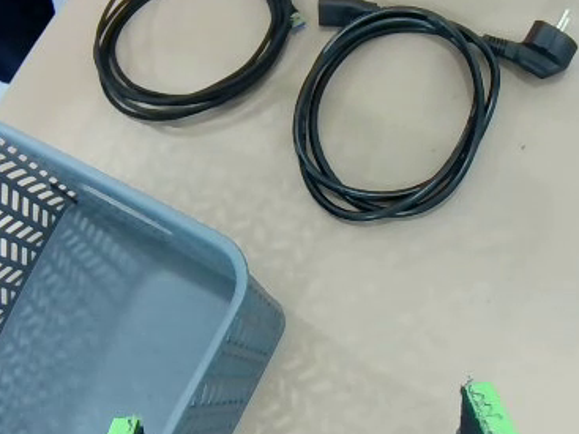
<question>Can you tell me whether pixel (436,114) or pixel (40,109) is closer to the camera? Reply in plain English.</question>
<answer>Pixel (436,114) is closer.</answer>
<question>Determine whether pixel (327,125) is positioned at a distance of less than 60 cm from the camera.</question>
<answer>yep</answer>
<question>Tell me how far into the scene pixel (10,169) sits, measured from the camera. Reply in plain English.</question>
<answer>Around 36.1 cm.</answer>
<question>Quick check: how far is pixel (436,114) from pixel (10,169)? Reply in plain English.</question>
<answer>About 29.9 cm, straight-line.</answer>
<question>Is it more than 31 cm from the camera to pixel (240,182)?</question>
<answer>yep</answer>
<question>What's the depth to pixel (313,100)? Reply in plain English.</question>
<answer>That's 40.5 cm.</answer>
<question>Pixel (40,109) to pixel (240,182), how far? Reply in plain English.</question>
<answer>About 21.4 cm.</answer>
